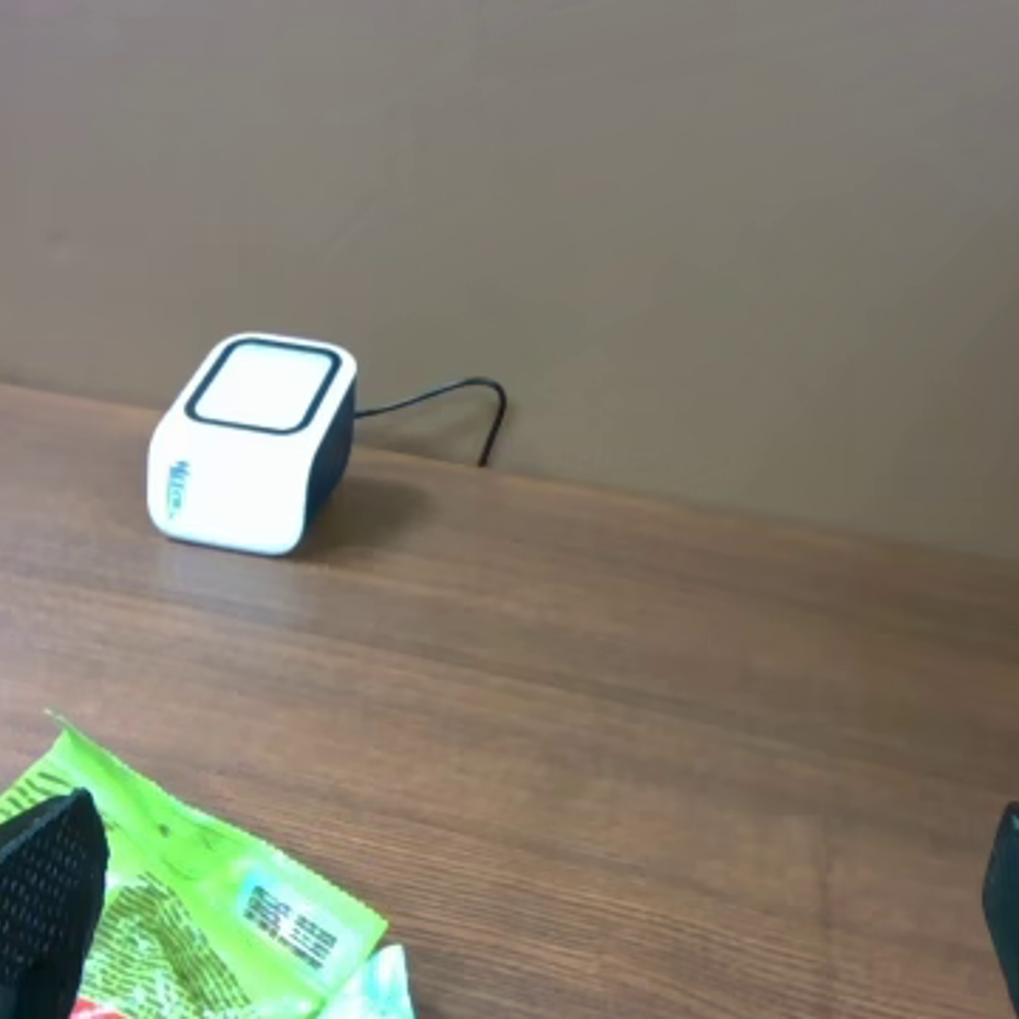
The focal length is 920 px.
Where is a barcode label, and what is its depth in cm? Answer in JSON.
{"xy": [275, 910], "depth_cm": 26.5}
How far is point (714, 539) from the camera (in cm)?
58.7
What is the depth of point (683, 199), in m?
0.552
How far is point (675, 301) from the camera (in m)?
0.578
